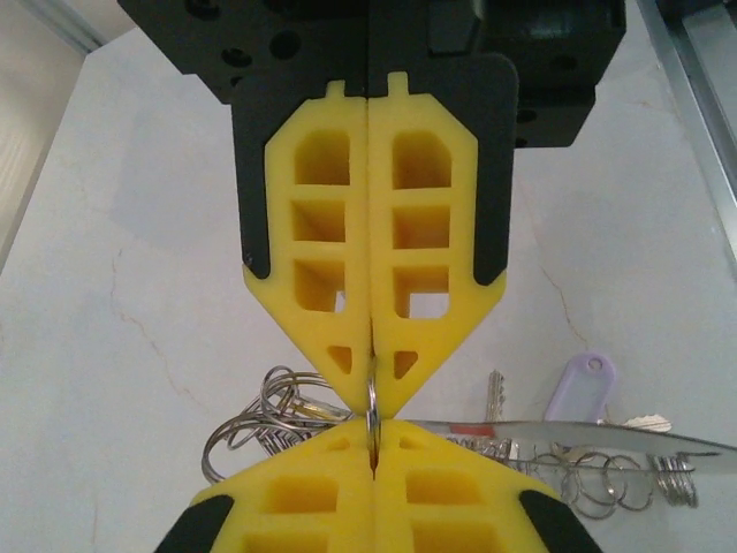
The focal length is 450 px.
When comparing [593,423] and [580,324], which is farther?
[580,324]

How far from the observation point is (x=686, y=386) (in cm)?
20.4

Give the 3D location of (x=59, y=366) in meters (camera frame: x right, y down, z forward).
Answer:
(-0.292, 0.086, 0.422)

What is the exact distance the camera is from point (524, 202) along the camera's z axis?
10.87 inches

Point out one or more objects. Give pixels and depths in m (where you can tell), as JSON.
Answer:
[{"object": "pale lilac tag", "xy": [582, 386], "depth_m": 0.223}, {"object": "keyring", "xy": [372, 406]}, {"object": "flat grey strip", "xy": [576, 437], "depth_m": 0.212}, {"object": "keys", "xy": [495, 398], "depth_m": 0.239}]

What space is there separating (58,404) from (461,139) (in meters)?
0.46

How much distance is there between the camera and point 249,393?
0.31 m

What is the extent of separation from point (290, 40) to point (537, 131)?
0.07 meters

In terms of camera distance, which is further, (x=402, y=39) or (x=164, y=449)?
(x=164, y=449)

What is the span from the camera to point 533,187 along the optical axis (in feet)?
0.91

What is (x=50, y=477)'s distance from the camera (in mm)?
369

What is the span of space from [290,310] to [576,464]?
18.2 cm

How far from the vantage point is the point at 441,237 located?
0.09m

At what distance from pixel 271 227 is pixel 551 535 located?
0.221 feet

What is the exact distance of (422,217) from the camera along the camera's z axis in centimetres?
8.6

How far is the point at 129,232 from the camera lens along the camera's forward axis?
1.505ft

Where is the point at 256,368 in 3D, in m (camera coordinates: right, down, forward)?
(-0.079, 0.065, 0.318)

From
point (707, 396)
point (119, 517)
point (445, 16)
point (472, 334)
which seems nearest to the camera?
point (445, 16)
